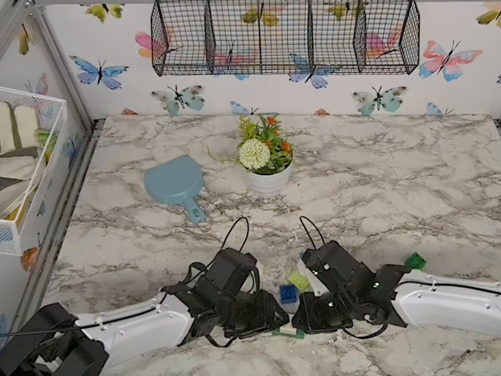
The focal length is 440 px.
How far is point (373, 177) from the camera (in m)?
1.12
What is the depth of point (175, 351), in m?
0.85
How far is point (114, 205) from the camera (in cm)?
106.5
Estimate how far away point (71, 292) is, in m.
0.93
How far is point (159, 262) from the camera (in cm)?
97.2
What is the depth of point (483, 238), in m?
1.01
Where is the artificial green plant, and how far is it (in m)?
(261, 149), 0.933 m
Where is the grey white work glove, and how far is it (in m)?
(4, 160), 0.767 m
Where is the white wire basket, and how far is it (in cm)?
(10, 143), 79.8 cm
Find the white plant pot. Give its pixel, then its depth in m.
(266, 185), 1.034 m
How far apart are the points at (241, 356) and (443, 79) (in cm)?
84.9
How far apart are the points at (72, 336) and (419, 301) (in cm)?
42.0
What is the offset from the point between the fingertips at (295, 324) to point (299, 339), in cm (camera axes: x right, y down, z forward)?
0.9, 3.8, 1.9
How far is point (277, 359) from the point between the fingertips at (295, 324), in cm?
7.4
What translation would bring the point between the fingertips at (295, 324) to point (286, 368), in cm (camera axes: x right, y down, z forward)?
-1.8, 8.0, -1.2
